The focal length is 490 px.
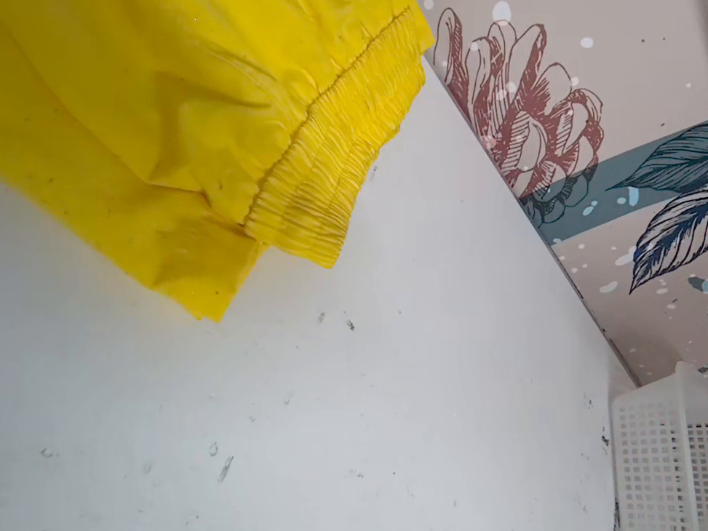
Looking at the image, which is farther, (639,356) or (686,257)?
(639,356)

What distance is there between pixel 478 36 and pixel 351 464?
382 millimetres

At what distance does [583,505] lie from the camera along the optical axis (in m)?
0.507

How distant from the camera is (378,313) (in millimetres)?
343

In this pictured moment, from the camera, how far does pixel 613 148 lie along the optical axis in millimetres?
501

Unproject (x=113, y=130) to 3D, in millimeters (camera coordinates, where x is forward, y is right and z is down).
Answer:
(232, -94, -51)

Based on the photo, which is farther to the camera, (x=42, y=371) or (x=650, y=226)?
(x=650, y=226)

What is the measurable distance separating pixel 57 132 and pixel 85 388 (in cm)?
9.3

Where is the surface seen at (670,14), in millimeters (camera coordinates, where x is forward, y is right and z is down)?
(394, 277, -207)

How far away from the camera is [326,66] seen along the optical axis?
295 mm

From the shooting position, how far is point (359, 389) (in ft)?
1.044

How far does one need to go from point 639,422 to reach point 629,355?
0.207 m

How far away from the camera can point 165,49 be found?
24.4 centimetres

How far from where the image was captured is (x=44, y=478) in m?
0.206

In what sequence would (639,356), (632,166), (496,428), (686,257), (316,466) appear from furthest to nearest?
(639,356) → (686,257) → (632,166) → (496,428) → (316,466)

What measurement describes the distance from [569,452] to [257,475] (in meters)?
0.394

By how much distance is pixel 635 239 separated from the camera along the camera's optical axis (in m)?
0.578

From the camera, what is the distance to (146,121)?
239mm

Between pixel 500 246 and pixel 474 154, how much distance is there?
3.53 inches

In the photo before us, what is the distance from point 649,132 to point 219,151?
1.452 feet

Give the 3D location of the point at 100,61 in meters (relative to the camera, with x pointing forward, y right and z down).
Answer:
(0.230, -0.098, -0.076)

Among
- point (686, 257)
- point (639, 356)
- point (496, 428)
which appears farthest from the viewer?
point (639, 356)
